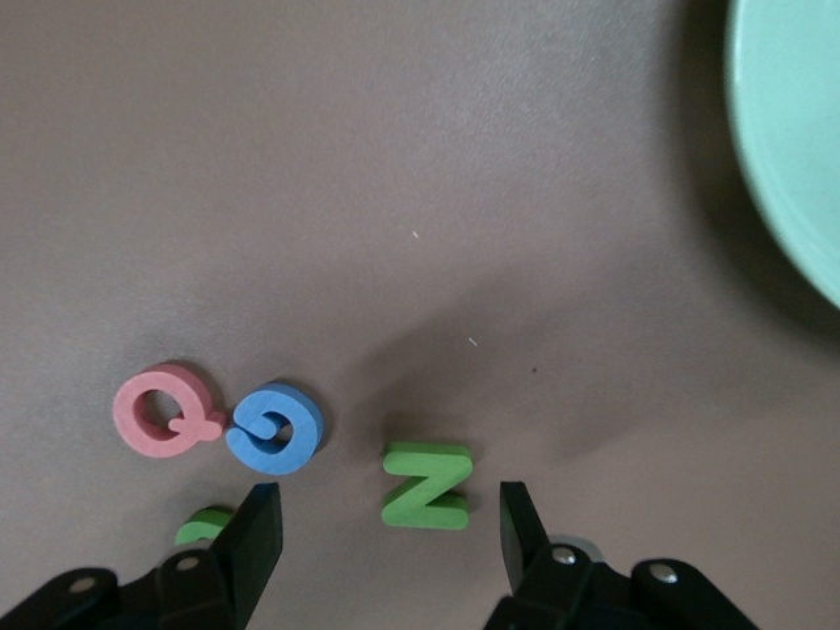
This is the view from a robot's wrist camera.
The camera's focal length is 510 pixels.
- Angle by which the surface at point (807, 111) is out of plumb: 82°
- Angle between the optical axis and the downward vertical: 11°
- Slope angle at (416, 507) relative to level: 3°
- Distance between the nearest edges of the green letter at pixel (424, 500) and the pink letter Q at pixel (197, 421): 6 cm
